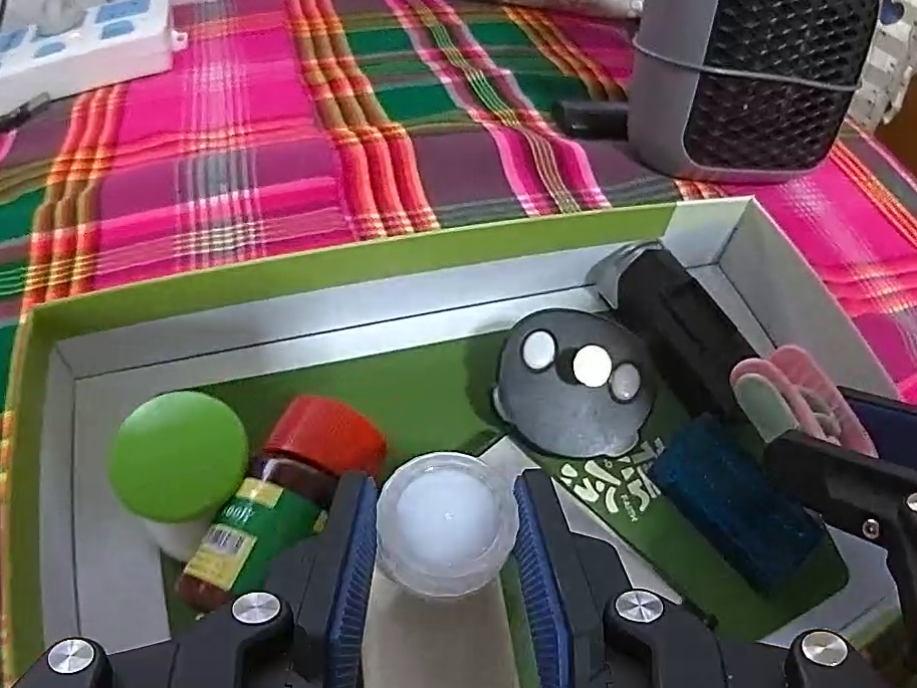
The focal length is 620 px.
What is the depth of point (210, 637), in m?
0.070
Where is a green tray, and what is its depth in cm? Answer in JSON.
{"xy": [339, 273], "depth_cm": 17.1}
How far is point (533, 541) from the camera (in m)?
0.097
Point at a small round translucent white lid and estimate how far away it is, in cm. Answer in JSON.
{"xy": [444, 522], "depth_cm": 11.0}
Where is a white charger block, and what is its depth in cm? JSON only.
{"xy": [437, 637], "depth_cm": 11.8}
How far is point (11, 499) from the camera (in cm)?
11.1
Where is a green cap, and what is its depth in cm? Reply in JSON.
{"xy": [179, 455], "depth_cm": 12.7}
